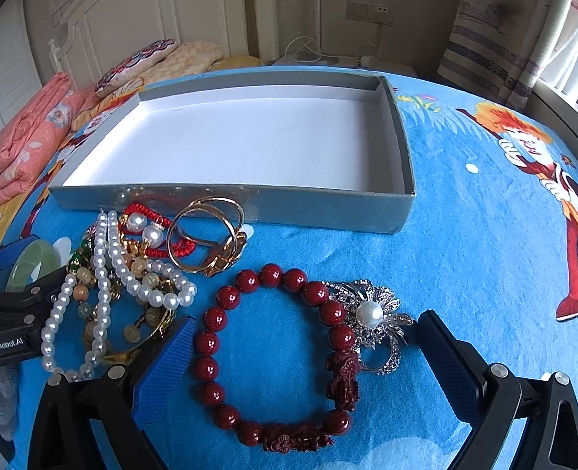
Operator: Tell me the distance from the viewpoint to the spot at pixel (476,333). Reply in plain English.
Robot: Close to 9.8 cm.
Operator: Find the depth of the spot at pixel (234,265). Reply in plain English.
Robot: Estimated at 13.5 cm.
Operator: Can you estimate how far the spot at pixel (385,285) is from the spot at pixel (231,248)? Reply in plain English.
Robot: It comes to 7.8 cm.
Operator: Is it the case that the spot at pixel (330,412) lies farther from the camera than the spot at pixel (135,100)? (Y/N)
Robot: N.
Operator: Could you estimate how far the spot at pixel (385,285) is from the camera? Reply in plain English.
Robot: About 12.1 cm.
